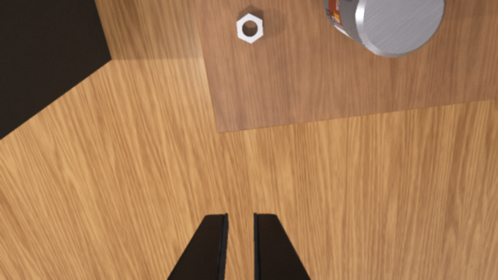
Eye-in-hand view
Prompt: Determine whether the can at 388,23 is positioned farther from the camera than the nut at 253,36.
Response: No

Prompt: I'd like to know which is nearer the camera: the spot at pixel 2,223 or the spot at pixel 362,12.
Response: The spot at pixel 362,12

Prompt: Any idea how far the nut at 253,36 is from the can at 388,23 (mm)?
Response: About 147 mm

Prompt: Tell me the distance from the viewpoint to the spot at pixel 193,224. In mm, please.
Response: About 1259 mm

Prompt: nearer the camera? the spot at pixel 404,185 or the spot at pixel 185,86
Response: The spot at pixel 185,86

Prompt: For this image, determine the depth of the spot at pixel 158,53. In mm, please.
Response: About 1003 mm

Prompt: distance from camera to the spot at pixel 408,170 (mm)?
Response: About 1182 mm

